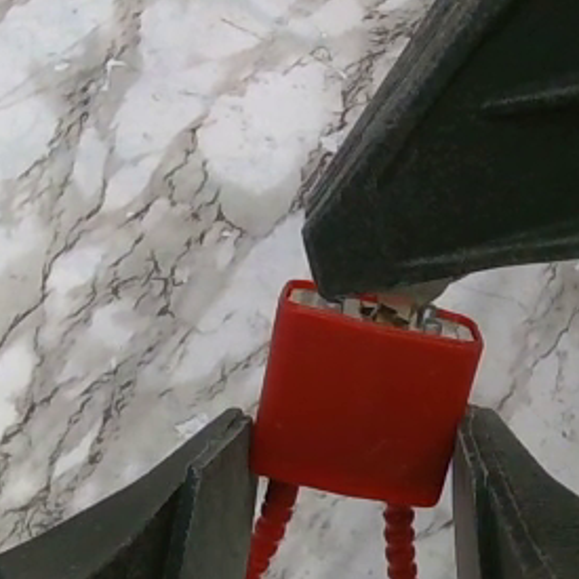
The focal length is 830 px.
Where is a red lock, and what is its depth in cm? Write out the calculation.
Pixel: (365, 398)
Opposite edges: (265, 376), (459, 417)
Apparent size = sqrt((459 - 265)**2 + (417 - 376)**2) = 198 px
Physical size ~ 3.1 cm
Distance = focal length * physical size / apparent size = 830 * 3.1 / 198 = 13.0 cm
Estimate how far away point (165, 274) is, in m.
0.289
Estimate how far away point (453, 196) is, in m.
0.121
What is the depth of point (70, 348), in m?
0.274
